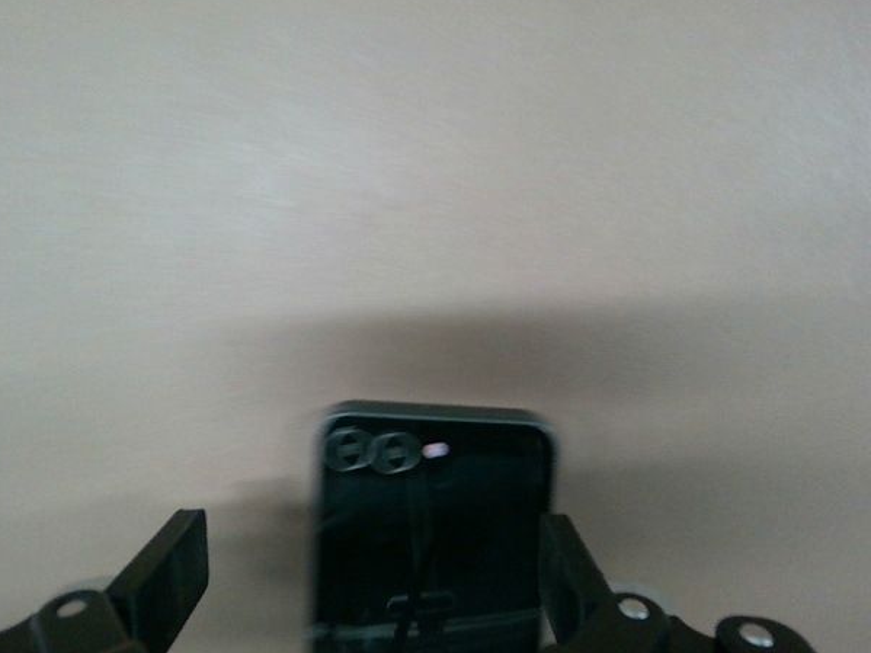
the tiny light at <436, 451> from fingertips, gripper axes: 1.8 cm right; 2.2 cm up; 0.1 cm forward.
